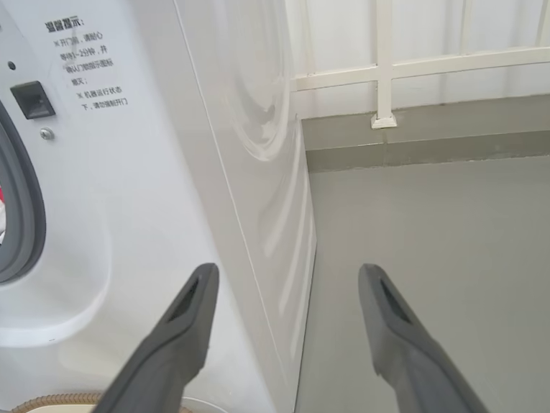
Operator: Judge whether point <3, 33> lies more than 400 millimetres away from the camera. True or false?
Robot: false
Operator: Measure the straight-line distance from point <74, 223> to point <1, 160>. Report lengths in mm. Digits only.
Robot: 68
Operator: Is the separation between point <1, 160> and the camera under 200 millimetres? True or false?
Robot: false
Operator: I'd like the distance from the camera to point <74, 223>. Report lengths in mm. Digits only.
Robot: 287
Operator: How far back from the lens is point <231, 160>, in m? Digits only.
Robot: 0.286
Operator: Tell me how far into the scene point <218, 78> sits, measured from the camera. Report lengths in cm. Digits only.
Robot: 27.0
